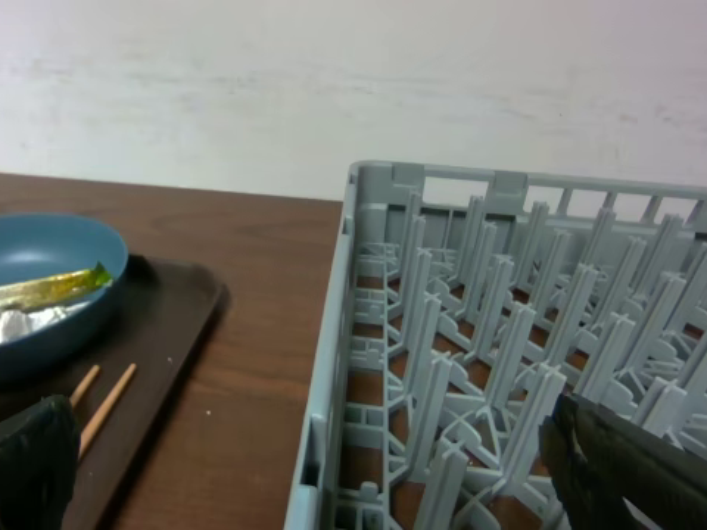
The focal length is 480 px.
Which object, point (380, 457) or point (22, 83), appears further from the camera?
point (22, 83)

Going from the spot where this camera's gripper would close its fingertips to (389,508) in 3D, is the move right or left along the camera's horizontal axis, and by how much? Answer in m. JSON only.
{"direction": "right", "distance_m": 0.028}

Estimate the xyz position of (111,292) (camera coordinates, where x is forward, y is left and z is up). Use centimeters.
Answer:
(32.4, 17.3, -1.9)

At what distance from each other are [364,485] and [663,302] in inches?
9.09

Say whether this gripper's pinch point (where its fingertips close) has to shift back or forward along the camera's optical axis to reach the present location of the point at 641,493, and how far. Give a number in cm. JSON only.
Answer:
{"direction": "back", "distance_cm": 2.4}

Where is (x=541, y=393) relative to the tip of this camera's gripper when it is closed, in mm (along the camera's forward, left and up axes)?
(143, -99, -27)

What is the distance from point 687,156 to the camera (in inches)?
22.84

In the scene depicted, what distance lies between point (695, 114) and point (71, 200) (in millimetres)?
725

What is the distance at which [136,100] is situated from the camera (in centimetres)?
55.9

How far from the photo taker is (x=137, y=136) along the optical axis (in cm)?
58.1

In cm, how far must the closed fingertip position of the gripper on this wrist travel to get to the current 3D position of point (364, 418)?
20.8

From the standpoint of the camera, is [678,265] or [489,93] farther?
[489,93]

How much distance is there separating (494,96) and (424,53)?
3.61 inches

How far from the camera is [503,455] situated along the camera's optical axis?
0.274m

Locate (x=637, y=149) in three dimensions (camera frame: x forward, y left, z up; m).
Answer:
(0.578, -0.321, 0.132)

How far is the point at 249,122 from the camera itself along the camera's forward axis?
56.9 cm

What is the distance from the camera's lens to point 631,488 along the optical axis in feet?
0.238

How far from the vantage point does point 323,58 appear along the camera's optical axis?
0.531m

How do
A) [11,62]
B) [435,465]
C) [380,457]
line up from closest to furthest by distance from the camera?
[435,465]
[380,457]
[11,62]

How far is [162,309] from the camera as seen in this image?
1.271 ft

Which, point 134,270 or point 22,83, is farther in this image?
point 22,83

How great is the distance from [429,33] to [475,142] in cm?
13.3

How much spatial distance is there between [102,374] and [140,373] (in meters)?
0.026

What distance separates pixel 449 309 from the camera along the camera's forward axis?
419mm

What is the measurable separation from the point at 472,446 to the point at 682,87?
48.5 cm

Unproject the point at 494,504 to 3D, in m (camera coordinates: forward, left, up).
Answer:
(0.265, -0.075, -0.129)

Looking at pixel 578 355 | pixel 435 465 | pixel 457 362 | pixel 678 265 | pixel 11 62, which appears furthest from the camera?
pixel 11 62
